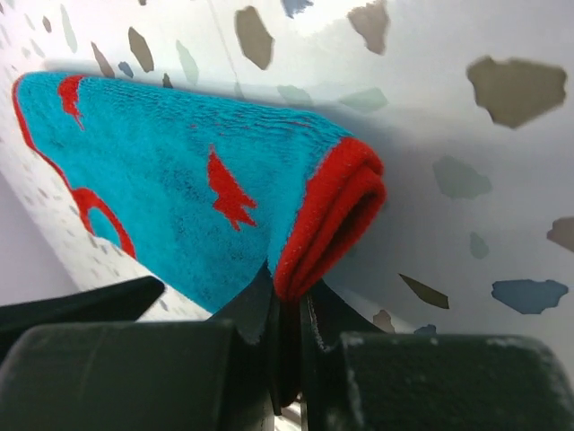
**distance from camera to the spot at x=122, y=204, in inches? No need to be exact.**
9 in.

**please estimate depth for the spot at x=74, y=14
In inches, please. No need to be exact.**
7 in.

**What's the distance from my viewpoint to the spot at x=548, y=125, in inches? No need to be exact.**
3 in.

**Find the depth of the spot at x=265, y=119. In inches, please. No need to be exact.**
5 in.

